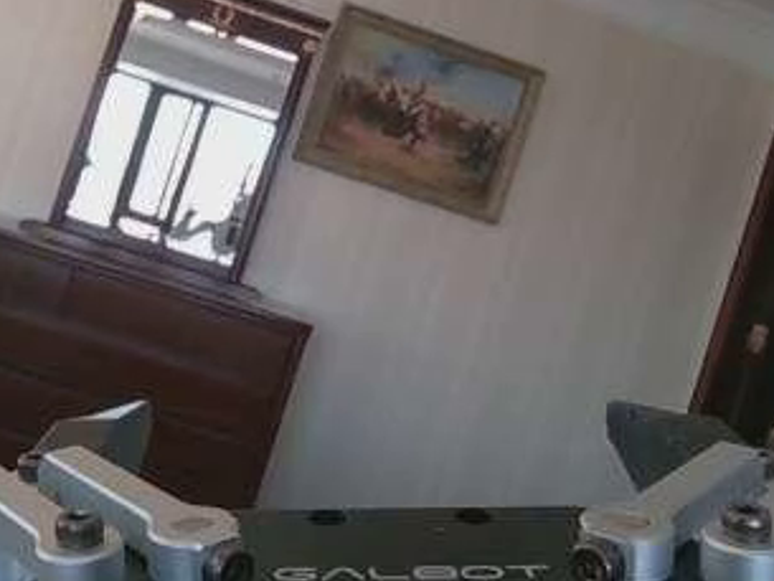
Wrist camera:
(1) Could a parallel gripper set to 0.5 m close around the painting? True or false?
Solution: false
(2) The dark dresser is how far from the camera? Give it in meters. Round it. Just the number.
Solution: 3.1
